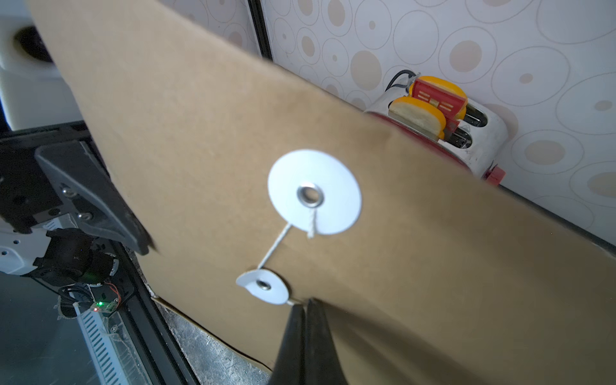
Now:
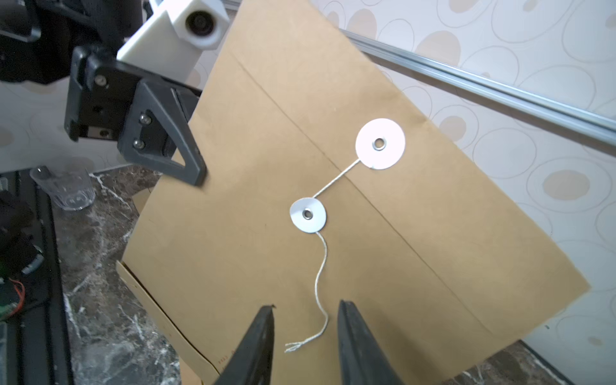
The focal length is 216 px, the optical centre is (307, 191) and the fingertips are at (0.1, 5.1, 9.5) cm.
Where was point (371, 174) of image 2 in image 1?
[319, 240]
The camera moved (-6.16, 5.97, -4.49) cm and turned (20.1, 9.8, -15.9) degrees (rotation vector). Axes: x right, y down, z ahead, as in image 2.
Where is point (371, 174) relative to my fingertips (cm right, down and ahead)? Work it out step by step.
Match in image 1: (319, 240)
Lens distortion: small
With the camera's turn undone = (319, 240) rotated by (-20.1, -9.8, 15.9) degrees = (253, 327)
Parallax in y = 327 - 174 = 153 px
Pixels from centre = 327 - 191 = 136 px
Depth = (focal length · move down - pixels from centre · move ahead) / parallax = (216 · 5.97 - 136 · (-4.49)) / 153 = (1289.52 - (-610.64)) / 153 = 1900.16 / 153 = 12.4 cm
Right of the camera = (x - centre x) · depth / focal length = (371 - 307) · 12.4 / 216 = 3.7 cm
Down from the camera = (y - centre y) · depth / focal length = (174 - 191) · 12.4 / 216 = -1.0 cm
From the fingertips = (right, down, depth) - fingertips = (3.7, -1.0, 12.4) - (0.1, 5.1, 9.5) = (3.6, -6.1, 2.9) cm
Between the fingers? no
